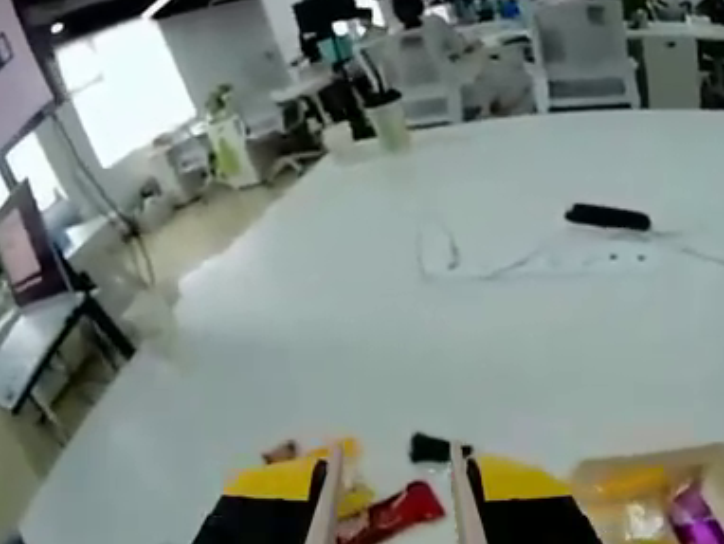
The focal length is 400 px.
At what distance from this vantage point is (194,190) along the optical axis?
4.30 metres

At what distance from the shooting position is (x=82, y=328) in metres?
2.44

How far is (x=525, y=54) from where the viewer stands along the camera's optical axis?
2059 millimetres

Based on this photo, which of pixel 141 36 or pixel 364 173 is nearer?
pixel 364 173

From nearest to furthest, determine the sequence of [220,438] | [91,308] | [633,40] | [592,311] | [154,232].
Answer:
1. [592,311]
2. [220,438]
3. [91,308]
4. [633,40]
5. [154,232]

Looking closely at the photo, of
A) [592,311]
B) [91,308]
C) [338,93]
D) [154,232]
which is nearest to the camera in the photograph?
[592,311]

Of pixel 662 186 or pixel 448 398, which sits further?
pixel 662 186

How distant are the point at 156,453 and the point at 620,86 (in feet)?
6.73

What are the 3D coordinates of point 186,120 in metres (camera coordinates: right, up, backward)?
(-2.329, 1.970, -4.653)

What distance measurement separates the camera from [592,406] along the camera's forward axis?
0.895ft

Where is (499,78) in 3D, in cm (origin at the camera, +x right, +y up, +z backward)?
(81.9, 119.2, -215.3)

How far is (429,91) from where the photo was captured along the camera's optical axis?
1900 millimetres

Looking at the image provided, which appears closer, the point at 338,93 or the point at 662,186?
the point at 662,186

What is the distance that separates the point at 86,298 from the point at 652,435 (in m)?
0.83

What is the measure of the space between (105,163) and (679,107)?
547.3 cm

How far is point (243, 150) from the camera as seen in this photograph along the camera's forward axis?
359.8 cm

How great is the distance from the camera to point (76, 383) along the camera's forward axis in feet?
7.02

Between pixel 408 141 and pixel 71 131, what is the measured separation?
4515 mm

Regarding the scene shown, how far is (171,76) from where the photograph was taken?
4.43 m

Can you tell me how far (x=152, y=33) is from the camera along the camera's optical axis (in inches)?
161.20

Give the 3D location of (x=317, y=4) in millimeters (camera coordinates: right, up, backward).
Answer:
(-473, 2507, -3162)

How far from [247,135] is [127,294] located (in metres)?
1.95

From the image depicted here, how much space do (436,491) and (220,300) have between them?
0.48m
